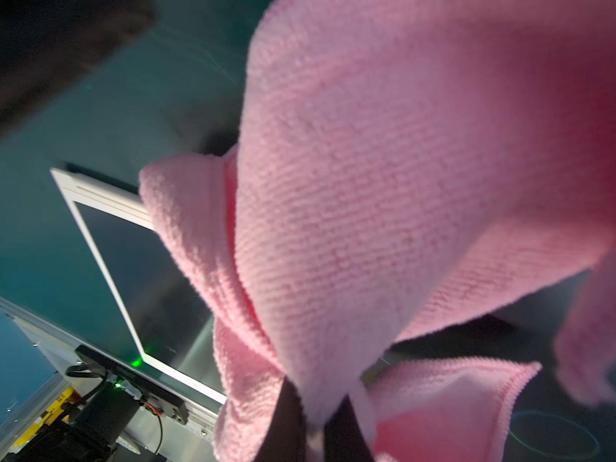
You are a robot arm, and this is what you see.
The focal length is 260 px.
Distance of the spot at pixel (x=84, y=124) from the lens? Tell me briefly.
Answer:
Roughly 14.2 centimetres.
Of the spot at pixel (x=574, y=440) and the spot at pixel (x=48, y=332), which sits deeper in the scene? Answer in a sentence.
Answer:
The spot at pixel (x=48, y=332), it's more distant.
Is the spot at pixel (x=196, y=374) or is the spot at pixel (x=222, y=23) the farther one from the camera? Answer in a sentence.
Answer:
The spot at pixel (x=196, y=374) is the farther one.
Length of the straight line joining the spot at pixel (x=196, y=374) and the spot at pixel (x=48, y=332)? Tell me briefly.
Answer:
Roughly 35.3 centimetres.
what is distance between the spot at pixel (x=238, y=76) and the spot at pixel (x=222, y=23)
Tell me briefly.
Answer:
roughly 1.6 centimetres
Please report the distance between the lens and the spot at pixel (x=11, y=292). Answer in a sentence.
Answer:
I'd estimate 37.8 centimetres.
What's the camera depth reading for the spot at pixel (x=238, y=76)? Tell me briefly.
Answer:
Roughly 10.0 centimetres from the viewpoint.
